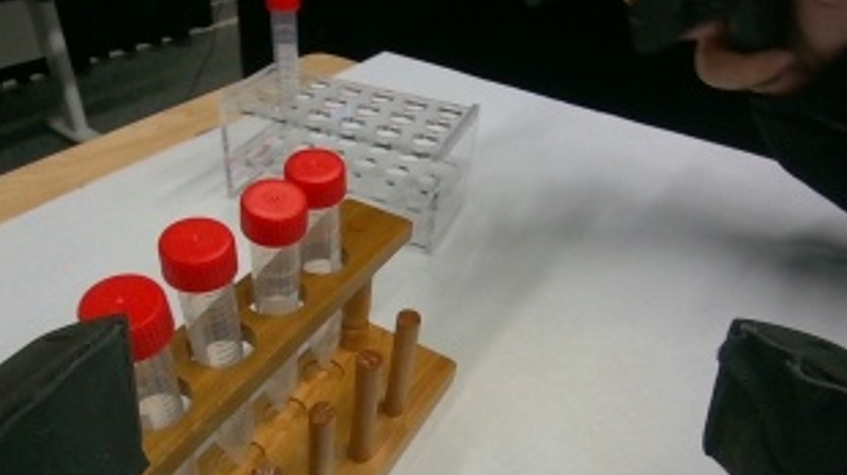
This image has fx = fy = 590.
The estimated width of the red screw cap at pixel (271,197) is 0.019 metres.
From the lens, the red screw cap at pixel (271,197) is about 0.180 metres away.
